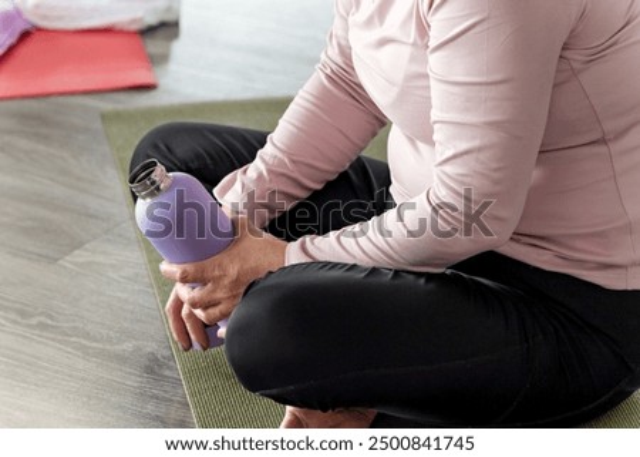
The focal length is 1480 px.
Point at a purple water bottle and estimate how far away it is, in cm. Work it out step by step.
Position in the image: (179, 219)
Opposite edges: (148, 160), (221, 343)
Span in the image = √((221 - 148)² + (343 - 160)²) = 197 px
Real span ≈ 18.5 cm
Depth = focal length · real span / span in the image = 1480 · 18.5 / 197 = 139.0 cm
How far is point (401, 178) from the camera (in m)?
1.483
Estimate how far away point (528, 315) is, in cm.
138.1
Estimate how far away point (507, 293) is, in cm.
139.5
